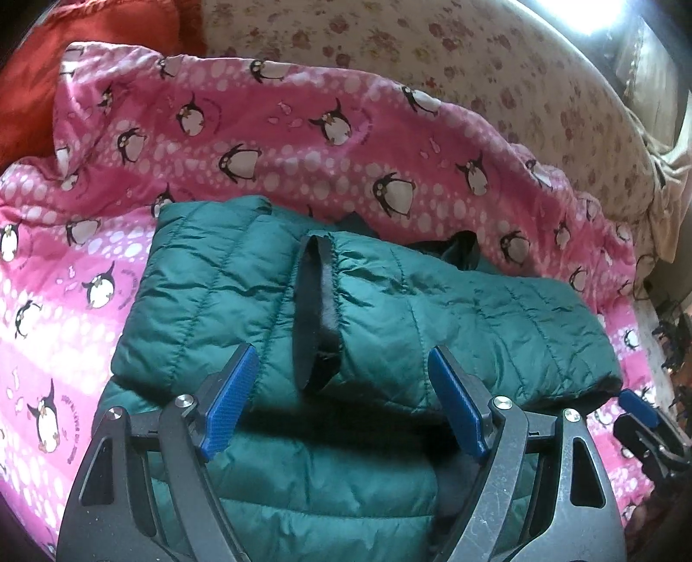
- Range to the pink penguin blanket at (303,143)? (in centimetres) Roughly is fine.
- 28 centimetres.
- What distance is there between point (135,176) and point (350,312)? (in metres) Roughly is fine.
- 0.34 metres.
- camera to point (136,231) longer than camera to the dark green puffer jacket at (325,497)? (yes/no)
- Yes.
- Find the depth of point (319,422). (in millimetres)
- 131 millimetres.
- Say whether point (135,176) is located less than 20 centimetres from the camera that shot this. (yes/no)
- No.
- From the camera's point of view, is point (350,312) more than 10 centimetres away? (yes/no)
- Yes.
